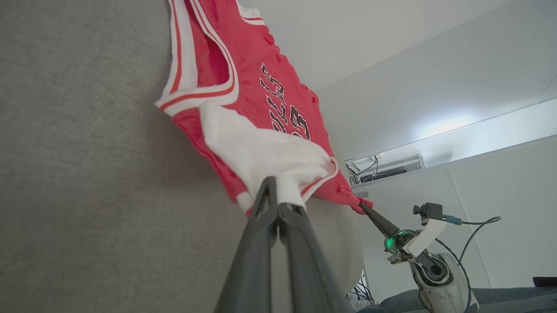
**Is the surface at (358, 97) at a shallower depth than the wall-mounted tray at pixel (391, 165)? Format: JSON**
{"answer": true}

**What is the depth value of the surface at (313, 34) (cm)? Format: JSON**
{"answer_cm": 60.4}

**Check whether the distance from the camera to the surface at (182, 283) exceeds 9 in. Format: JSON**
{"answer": false}

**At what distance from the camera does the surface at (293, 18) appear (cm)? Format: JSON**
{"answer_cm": 56.0}

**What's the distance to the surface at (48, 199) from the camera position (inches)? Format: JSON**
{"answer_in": 4.0}

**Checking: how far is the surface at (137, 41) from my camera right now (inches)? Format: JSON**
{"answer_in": 6.5}

